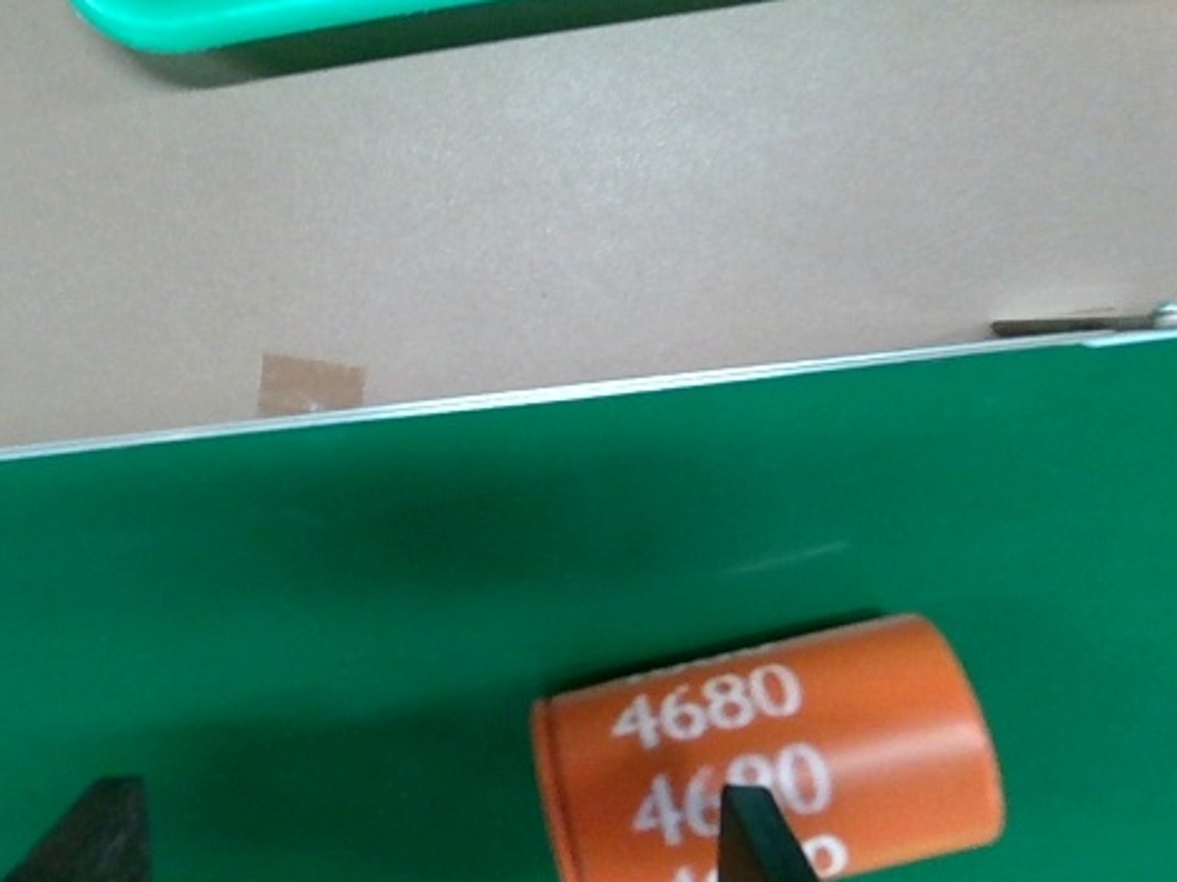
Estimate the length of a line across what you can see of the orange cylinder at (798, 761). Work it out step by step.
Actual size ≈ 8.3 cm
Edge pixels: (548, 817), (984, 720)
Size in the image = √((984 - 548)² + (817 - 720)²) = 447 px
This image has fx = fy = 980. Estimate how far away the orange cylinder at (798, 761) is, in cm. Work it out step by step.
Distance from the camera = focal length · actual size / size in the image = 980 · 8.3 / 447 = 18.2 cm
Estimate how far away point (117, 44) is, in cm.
26.4
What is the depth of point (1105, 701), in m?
0.21
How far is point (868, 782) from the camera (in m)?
0.18
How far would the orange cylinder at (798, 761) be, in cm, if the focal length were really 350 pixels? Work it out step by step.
Distance from the camera = focal length · actual size / size in the image = 350 · 8.3 / 447 = 6.5 cm
